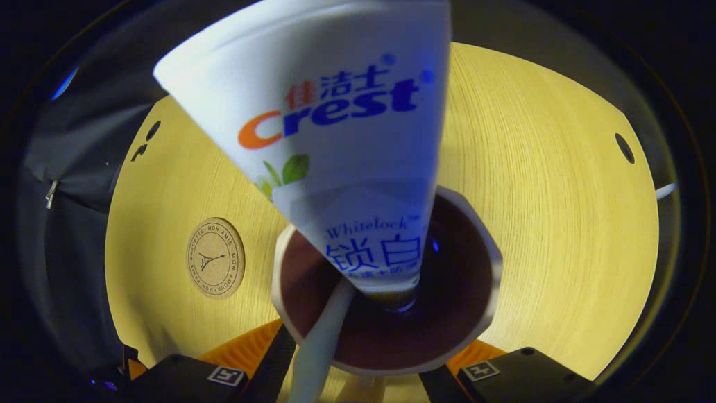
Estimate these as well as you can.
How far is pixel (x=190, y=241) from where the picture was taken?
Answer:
It's roughly 19.7 cm from the lens.
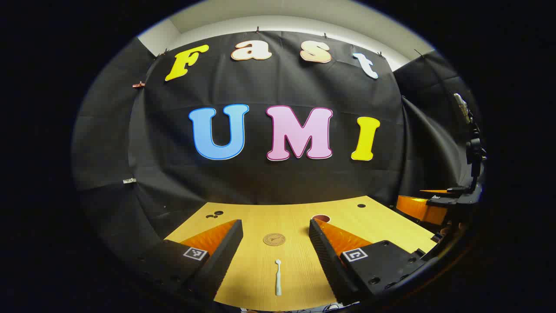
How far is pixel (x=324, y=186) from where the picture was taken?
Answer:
It's roughly 77.2 cm from the lens.
